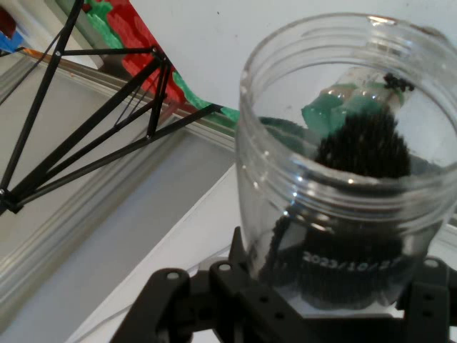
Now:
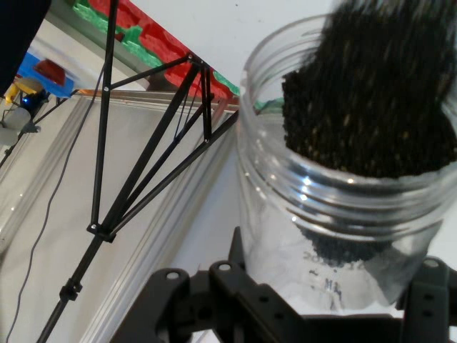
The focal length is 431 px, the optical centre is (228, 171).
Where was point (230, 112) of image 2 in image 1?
[178, 117]
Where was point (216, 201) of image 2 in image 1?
[139, 200]
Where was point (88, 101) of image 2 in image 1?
[31, 63]
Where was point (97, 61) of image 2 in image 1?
[55, 24]
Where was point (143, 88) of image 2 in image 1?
[96, 67]
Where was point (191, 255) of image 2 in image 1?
[97, 248]
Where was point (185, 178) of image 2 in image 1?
[113, 168]
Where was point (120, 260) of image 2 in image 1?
[18, 235]
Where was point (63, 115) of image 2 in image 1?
[0, 69]
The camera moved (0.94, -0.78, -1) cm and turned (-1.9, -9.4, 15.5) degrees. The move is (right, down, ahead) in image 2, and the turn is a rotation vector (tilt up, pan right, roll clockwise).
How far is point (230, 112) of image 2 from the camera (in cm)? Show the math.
In image 1: (178, 117)
Lens distortion: small
Without the rotation = (178, 117) rotated by (1.9, 9.4, -15.5) degrees = (234, 109)
Disparity in x = 234 - 230 = 4 px, too small to triangulate
Depth ≈ 115.1 cm
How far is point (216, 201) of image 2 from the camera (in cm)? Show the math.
In image 1: (139, 200)
Lens distortion: small
Without the rotation = (139, 200) rotated by (1.9, 9.4, -15.5) degrees = (219, 198)
Disparity in x = 219 - 216 = 3 px, too small to triangulate
Depth ≈ 109.3 cm
